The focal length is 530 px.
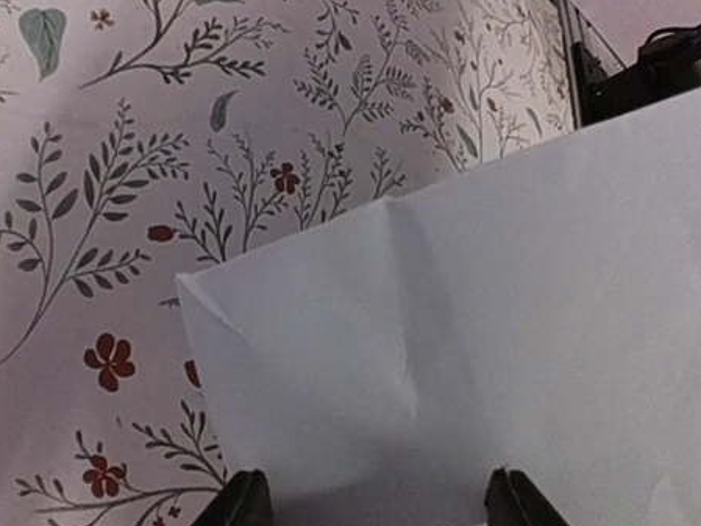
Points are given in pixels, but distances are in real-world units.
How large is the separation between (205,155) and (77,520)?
5.40 inches

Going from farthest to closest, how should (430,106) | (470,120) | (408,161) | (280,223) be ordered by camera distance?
(470,120), (430,106), (408,161), (280,223)

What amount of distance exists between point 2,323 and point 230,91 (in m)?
0.13

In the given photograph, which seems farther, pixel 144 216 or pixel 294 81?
pixel 294 81

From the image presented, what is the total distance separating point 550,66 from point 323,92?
310mm

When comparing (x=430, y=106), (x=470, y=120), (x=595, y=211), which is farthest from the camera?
(x=470, y=120)

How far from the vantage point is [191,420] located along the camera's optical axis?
0.539ft

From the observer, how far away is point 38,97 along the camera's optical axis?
0.521 ft

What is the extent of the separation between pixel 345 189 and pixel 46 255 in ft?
0.44

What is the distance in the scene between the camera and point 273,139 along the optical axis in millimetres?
222

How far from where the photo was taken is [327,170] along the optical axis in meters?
0.23

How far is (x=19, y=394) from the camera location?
133 mm

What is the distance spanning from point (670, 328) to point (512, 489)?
48 mm

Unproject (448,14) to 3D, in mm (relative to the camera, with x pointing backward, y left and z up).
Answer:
(-361, -72, 184)

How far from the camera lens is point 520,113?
0.38 metres

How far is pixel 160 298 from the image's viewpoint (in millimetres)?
170

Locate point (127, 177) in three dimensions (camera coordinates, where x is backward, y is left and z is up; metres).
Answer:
(-0.175, 0.079, 0.029)

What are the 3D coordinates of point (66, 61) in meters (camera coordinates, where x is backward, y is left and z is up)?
(-0.169, 0.107, 0.073)

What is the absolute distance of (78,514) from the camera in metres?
0.13

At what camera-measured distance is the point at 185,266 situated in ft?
0.59

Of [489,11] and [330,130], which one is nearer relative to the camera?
[330,130]

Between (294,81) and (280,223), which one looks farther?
(294,81)

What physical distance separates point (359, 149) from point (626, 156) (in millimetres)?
164
